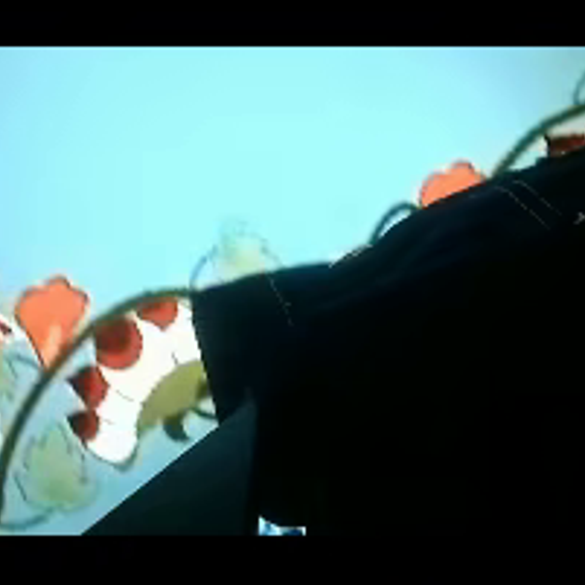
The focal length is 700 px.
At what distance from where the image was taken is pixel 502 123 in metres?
0.370

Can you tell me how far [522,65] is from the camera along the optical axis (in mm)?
368

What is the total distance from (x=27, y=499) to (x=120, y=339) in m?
0.110

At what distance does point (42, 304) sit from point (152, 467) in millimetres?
109

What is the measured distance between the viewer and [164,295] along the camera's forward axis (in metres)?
0.375

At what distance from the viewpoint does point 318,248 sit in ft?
1.225

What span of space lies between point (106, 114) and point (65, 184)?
0.043 m

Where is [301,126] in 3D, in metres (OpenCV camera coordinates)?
(0.005, -0.087, 0.368)

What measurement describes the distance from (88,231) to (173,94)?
0.280 feet

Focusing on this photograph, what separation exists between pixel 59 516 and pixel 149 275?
5.92 inches

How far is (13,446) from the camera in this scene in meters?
0.387

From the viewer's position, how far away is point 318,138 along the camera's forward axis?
14.52 inches

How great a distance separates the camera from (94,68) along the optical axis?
0.364 metres

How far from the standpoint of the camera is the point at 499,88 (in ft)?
1.210

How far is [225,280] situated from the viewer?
37.2 cm

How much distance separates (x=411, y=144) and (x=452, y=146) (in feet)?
0.070

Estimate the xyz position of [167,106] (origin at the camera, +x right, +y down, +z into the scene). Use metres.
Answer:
(-0.066, -0.098, 0.366)

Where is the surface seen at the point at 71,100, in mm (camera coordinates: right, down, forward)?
(-116, -101, 365)
